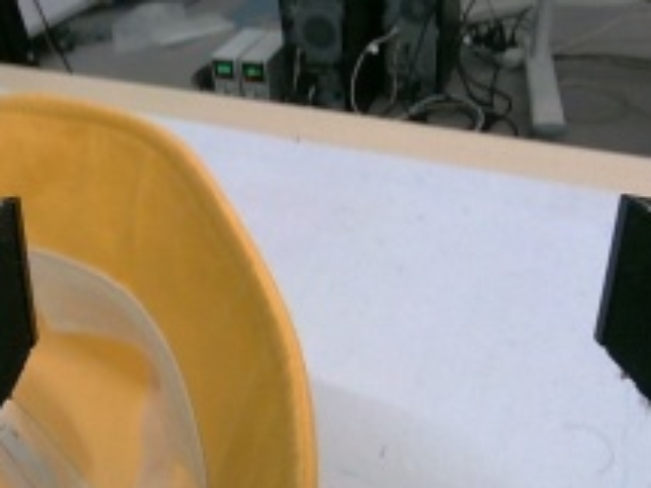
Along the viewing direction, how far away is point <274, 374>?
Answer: 10.7 cm.
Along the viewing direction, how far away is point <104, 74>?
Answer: 216.8 cm.
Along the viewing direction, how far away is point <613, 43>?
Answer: 206.3 cm.
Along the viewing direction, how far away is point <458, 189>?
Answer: 37.0 cm.
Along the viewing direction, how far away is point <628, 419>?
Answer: 25.4 cm.
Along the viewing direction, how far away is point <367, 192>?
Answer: 37.3 cm.
